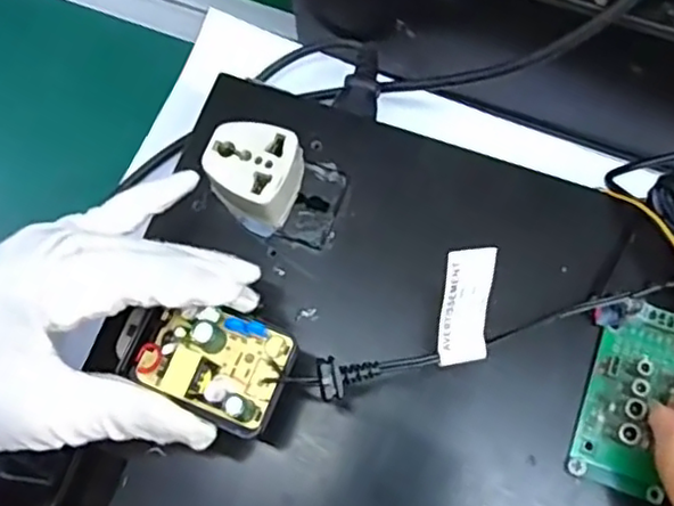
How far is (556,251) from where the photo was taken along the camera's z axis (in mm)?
328

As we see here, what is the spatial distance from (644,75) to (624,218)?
8.1cm

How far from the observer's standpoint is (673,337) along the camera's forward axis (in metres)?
0.30

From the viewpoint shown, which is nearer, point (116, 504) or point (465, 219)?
point (116, 504)

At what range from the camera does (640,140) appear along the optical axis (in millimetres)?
367

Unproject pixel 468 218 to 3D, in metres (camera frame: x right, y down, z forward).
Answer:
(0.064, -0.017, 0.338)

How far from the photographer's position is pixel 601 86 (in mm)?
361

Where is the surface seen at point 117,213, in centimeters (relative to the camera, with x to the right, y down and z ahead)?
(-9.3, -1.7, 29.4)

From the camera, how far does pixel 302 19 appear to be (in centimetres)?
39.9

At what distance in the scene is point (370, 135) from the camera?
0.34m

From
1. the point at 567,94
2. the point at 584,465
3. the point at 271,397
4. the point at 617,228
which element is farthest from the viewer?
the point at 567,94

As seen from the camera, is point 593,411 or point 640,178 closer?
point 593,411

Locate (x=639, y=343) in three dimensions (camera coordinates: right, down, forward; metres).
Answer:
(0.132, 0.039, 0.302)

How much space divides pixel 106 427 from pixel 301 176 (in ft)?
0.47

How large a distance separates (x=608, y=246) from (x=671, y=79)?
9.5 cm

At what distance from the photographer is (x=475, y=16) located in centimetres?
38.2

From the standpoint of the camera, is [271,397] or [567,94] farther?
[567,94]

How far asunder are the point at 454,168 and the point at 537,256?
5.8 centimetres

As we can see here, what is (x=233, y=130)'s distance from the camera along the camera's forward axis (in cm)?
30.7

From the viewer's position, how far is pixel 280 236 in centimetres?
32.4

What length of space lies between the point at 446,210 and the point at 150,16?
0.24 m

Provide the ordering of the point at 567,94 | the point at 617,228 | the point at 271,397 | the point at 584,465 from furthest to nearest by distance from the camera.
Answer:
the point at 567,94
the point at 617,228
the point at 584,465
the point at 271,397

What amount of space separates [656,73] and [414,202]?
137mm
